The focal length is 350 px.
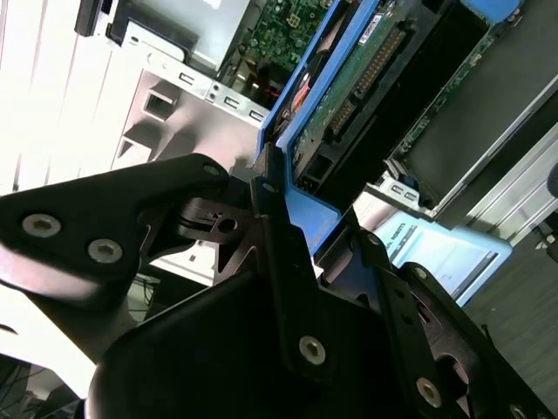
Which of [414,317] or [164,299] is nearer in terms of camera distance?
[414,317]

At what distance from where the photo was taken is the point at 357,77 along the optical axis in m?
0.118

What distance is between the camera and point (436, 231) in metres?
0.504

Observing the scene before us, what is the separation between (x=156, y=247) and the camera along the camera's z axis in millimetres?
98

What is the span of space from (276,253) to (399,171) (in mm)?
357

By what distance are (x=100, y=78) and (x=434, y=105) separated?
0.415 metres

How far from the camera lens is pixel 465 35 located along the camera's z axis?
4.04 inches

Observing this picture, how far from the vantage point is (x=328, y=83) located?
0.140m

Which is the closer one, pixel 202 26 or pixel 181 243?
pixel 181 243

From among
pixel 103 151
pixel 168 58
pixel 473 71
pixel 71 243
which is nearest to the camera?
pixel 71 243

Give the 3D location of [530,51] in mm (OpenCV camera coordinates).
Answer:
(239, -148, 323)

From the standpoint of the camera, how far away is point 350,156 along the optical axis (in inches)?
4.95

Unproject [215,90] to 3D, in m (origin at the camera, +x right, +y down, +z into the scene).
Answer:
(-0.048, -0.090, 0.266)

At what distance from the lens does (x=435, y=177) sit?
0.361 meters

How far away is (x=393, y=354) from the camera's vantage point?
3.00 inches

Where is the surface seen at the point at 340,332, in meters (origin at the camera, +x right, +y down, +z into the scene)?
(0.015, 0.029, 0.081)

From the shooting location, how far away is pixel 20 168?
1.600 feet

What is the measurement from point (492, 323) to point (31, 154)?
2165 millimetres

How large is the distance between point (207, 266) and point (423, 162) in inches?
14.62

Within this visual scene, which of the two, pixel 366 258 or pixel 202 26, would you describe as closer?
pixel 366 258

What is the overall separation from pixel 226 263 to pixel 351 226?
5.3 cm

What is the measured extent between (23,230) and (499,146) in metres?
0.336

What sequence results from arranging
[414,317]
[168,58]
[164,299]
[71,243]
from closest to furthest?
[71,243] → [414,317] → [168,58] → [164,299]
